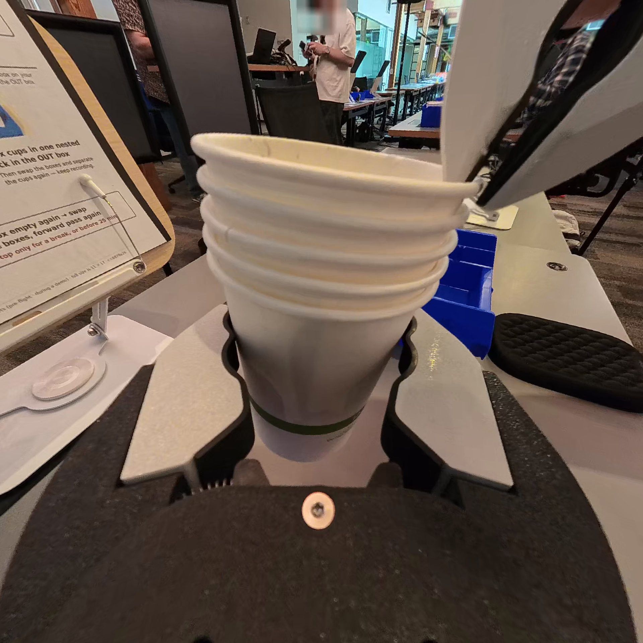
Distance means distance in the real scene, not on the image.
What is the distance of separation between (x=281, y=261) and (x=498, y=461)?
7.0 cm

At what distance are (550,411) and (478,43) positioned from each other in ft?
1.244

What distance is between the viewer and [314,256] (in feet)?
0.208

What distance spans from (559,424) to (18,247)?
1.800ft

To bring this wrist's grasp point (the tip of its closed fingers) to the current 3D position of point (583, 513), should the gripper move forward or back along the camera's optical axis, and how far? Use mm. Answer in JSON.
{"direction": "back", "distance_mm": 91}

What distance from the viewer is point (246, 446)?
0.076 m

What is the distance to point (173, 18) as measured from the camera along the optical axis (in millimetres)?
597

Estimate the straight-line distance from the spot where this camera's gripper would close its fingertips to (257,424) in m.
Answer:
0.070

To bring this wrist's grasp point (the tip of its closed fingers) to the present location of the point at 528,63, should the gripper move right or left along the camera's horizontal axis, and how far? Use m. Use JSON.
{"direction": "right", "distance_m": 0.045}

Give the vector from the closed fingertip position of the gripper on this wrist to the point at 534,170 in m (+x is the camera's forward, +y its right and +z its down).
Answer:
(-0.079, 0.053, -0.029)

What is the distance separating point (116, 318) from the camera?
1.406 feet

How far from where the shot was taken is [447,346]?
0.099 m

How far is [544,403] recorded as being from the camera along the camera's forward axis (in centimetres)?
32.0

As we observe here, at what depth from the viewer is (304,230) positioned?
0.062 meters

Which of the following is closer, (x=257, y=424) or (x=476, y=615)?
(x=476, y=615)

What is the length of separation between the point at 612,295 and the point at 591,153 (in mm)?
2306

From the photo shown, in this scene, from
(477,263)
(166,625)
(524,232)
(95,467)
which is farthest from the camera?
(524,232)

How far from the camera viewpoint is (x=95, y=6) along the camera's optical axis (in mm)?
2994

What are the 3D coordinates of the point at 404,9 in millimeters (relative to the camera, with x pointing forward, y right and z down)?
(4973, 1528, -5757)

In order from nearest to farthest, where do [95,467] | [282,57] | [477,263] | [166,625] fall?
[166,625], [95,467], [477,263], [282,57]

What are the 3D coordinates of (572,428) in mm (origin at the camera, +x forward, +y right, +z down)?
(296, 276, 118)

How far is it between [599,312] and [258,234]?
0.605 metres

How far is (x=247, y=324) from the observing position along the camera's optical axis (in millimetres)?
91

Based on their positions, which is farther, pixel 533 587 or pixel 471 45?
pixel 471 45

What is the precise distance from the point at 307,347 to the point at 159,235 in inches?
12.27

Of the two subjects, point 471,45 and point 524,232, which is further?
point 524,232

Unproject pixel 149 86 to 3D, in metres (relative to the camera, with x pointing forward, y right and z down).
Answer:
(2.046, -1.302, -1.785)
